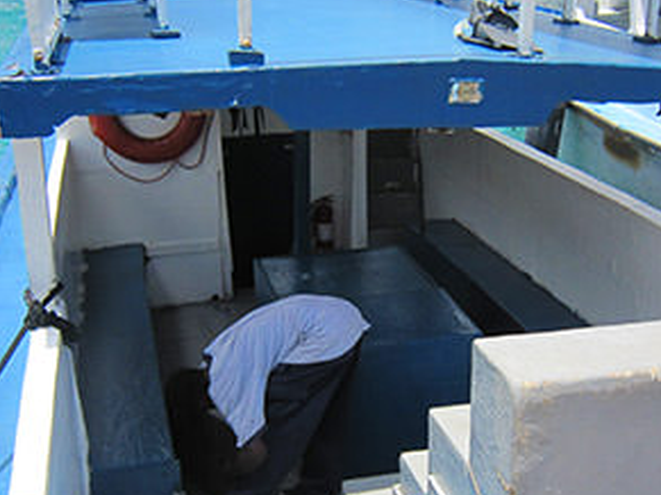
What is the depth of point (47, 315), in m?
3.156
